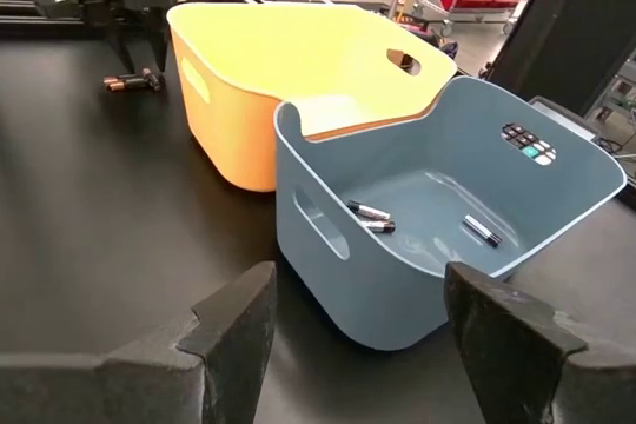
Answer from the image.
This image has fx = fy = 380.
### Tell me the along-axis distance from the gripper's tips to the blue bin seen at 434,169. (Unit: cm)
~34.4 centimeters

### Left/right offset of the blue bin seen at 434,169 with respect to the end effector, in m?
Right: 0.121 meters

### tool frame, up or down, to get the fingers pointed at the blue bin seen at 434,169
Down

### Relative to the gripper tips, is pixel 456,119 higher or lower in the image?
Higher

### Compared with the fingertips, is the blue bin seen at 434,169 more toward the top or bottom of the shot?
Top

